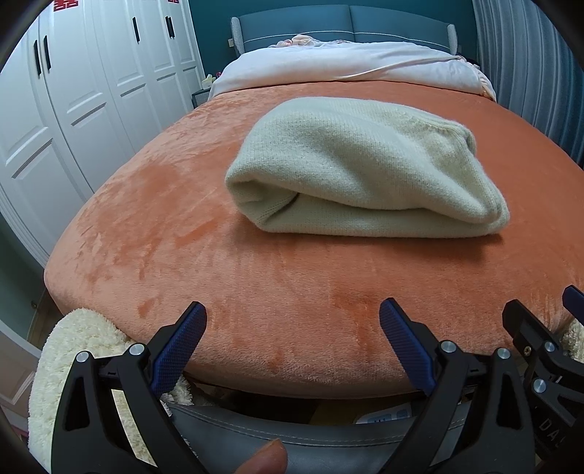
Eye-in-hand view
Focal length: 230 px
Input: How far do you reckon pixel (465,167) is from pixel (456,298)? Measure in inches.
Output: ~4.4 inches
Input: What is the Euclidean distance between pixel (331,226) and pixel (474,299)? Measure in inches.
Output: ~5.3 inches
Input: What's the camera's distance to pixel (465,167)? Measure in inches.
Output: ~5.8 inches
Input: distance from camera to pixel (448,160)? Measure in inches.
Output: ~6.2 inches
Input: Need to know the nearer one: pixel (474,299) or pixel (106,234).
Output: pixel (474,299)
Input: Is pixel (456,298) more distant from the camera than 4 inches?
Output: yes
